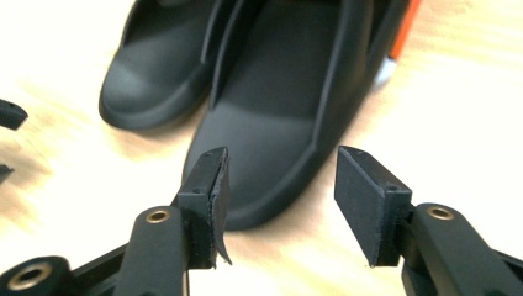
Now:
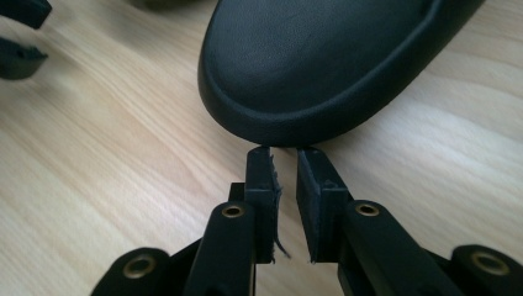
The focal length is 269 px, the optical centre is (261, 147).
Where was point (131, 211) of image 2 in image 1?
hidden
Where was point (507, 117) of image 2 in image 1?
hidden
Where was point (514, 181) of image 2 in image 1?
hidden
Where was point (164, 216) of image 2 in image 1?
hidden
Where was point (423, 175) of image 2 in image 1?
[336, 232]
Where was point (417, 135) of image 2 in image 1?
[329, 203]
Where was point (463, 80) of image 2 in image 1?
hidden
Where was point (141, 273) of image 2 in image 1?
on the gripper
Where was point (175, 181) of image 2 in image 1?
hidden
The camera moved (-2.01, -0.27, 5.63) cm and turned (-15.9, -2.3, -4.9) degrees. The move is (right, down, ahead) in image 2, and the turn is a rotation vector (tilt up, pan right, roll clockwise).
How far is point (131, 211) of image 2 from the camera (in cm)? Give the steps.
Match in image 1: hidden, so can't triangulate
Depth ≈ 13.2 cm
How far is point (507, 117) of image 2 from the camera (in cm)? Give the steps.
Match in image 1: hidden, so can't triangulate
Depth ≈ 11.7 cm
